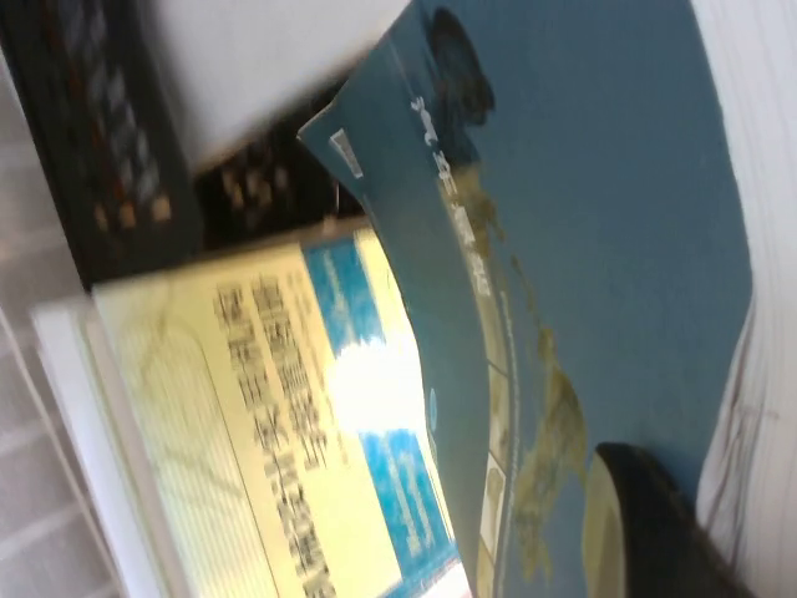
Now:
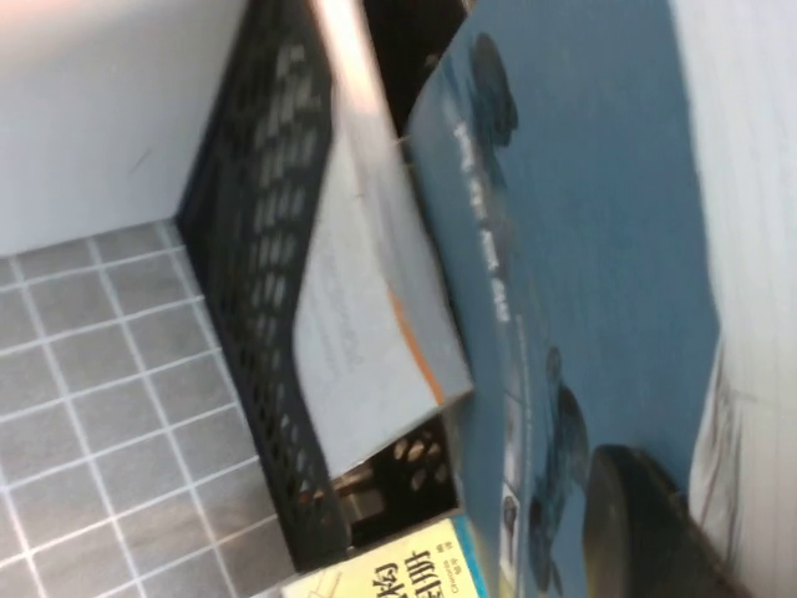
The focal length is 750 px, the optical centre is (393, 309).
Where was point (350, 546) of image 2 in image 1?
[200, 248]
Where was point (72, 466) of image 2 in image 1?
out of view
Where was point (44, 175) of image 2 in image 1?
out of view
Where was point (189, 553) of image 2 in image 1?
out of view
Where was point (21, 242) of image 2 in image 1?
out of view
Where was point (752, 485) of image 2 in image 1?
on the gripper
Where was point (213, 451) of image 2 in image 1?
out of view
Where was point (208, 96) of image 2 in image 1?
out of view
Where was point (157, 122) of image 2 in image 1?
out of view
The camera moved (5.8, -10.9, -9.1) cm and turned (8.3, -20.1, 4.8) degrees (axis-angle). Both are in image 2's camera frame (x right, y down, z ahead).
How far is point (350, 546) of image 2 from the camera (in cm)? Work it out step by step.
Same point in image 1: (200, 248)
Lens distortion: small
With the camera's turn undone = (200, 248) rotated by (-8.3, 20.1, -4.8) degrees = (468, 363)
Shift in y = 363 − 546 = -183 px
Pixels from centre = 363 − 309 = 54 px
Depth = (focal length × move down − pixels from centre × move ahead) ÷ shift = (750 × (-10.9) − 54 × (-9.1)) ÷ (-183) = (-8175 − (-491.4)) ÷ (-183) = -7683.6 ÷ (-183) = 42.0 cm
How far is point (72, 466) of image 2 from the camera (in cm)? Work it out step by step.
Same point in image 1: out of view, so can't triangulate
Depth by eye ≈ 46.6 cm
